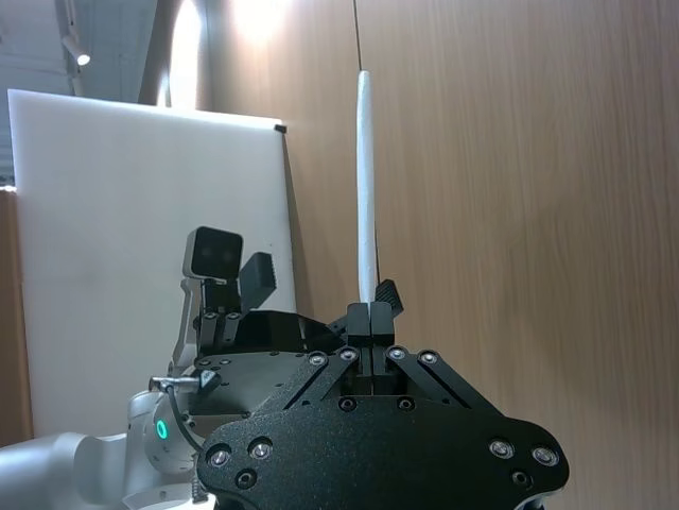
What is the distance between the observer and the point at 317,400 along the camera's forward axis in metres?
0.138

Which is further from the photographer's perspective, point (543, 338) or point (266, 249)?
point (266, 249)

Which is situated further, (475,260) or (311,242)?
(311,242)

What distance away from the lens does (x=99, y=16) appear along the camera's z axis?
2470mm

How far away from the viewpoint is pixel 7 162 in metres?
2.760

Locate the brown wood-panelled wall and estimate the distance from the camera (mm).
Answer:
(500, 160), 463 mm

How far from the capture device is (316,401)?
0.138 metres

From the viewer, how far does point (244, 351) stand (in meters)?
0.227

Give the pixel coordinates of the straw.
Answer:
(367, 191)

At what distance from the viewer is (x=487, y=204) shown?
48.4 cm

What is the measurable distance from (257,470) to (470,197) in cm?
45.7

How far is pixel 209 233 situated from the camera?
0.344 meters

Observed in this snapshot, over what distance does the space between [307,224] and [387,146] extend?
310mm

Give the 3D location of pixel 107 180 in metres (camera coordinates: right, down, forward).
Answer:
(-0.435, -0.139, 0.769)

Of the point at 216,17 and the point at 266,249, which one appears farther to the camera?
the point at 216,17

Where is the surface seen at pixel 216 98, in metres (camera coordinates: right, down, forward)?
(-0.418, -0.524, 1.391)

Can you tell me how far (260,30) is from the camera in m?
1.020

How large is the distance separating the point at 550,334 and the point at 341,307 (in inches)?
16.81

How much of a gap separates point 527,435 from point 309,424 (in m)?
0.059
